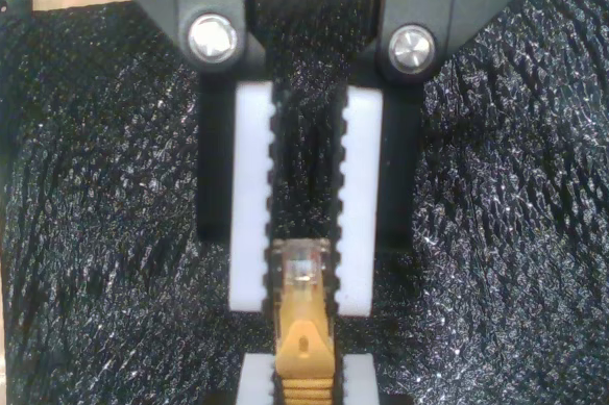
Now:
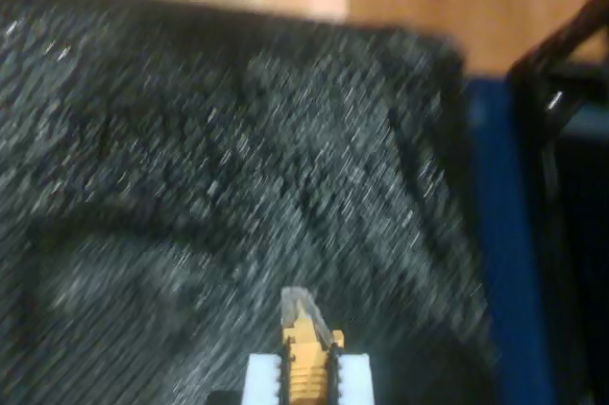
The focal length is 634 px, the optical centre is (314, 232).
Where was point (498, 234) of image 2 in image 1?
out of view
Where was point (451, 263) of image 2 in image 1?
out of view
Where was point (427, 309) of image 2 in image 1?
out of view
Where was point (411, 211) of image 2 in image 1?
out of view
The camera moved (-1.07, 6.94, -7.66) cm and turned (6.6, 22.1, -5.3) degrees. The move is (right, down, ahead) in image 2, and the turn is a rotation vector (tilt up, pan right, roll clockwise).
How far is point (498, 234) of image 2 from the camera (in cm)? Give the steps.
Match in image 1: out of view, so can't triangulate
Depth by eye: about 52.0 cm
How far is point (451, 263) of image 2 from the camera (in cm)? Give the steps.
Match in image 1: out of view, so can't triangulate
Depth by eye: about 50.2 cm
